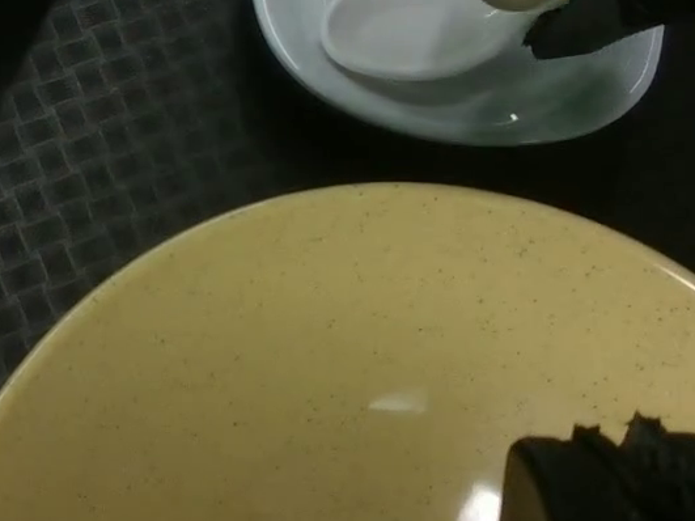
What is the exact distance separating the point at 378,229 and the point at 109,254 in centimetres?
9.6

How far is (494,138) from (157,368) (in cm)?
13.9

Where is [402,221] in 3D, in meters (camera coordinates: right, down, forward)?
(0.013, -0.009, 0.293)

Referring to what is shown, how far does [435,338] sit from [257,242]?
0.058 meters

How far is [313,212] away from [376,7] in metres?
0.116

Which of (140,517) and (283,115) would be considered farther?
(283,115)

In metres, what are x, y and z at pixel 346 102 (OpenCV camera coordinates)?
(0.000, -0.046, 0.348)

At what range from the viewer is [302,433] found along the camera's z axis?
313mm

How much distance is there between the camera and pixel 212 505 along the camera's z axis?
12.03 inches

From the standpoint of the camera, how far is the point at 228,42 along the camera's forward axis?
0.379 m

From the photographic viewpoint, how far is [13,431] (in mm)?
248

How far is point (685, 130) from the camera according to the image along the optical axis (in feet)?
1.321

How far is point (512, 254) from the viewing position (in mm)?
301

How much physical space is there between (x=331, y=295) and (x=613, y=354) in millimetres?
70

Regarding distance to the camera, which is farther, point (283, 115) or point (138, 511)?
point (283, 115)

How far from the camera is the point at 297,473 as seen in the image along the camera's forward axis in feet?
1.036

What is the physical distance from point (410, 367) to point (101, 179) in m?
0.112

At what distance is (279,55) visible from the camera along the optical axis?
0.345 meters

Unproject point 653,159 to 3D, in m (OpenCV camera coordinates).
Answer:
(0.096, -0.033, 0.397)

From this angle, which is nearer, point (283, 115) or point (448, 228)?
point (448, 228)

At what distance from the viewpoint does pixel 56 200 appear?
1.146 ft
